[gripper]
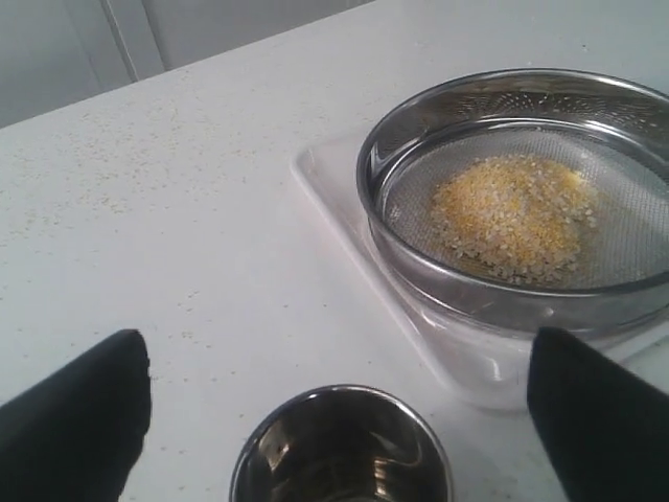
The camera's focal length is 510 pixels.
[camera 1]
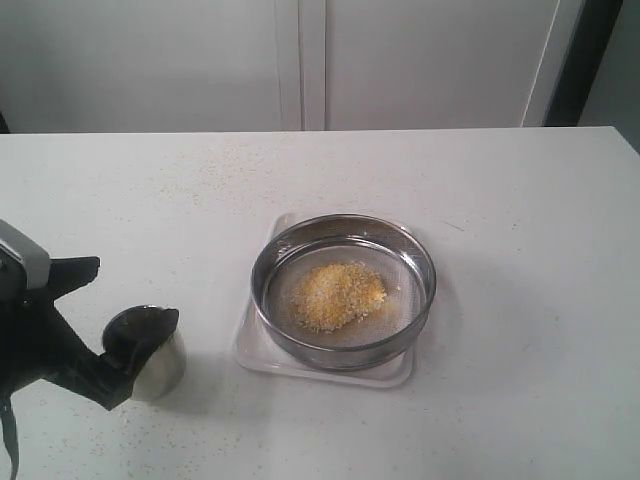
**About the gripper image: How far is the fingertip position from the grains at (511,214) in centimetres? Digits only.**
23.1

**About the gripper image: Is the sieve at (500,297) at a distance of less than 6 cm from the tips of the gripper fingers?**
nope

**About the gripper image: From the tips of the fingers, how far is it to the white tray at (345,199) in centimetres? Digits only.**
26.0

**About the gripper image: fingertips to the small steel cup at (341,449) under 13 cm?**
yep

